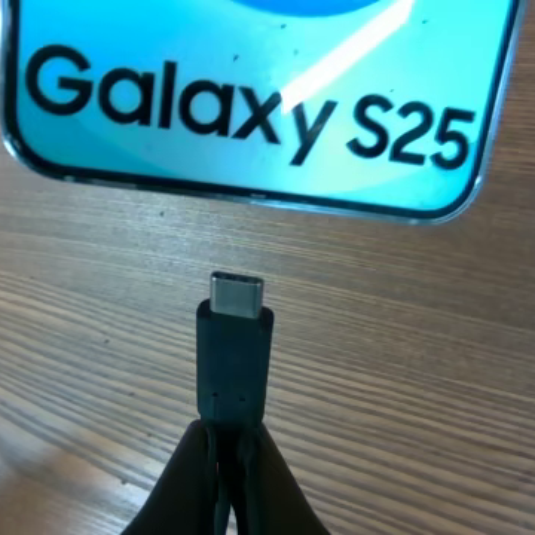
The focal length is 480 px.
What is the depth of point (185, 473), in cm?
7.0
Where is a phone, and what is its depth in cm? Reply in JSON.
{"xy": [308, 104], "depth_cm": 5.8}
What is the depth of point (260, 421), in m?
0.091
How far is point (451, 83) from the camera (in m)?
0.057
